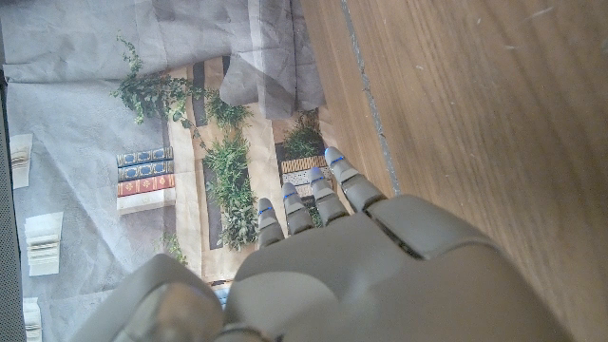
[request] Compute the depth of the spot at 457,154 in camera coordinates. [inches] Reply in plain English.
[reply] Maybe 6.0 inches.
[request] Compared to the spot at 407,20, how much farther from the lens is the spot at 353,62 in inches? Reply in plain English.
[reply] It's 5.1 inches deeper.
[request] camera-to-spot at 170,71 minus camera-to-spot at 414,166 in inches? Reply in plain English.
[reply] That's about 14.0 inches.
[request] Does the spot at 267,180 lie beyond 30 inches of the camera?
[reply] no
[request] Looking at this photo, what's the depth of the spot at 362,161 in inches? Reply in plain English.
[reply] 14.5 inches from the camera.
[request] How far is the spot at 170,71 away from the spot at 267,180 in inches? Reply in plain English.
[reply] About 15.0 inches, straight-line.
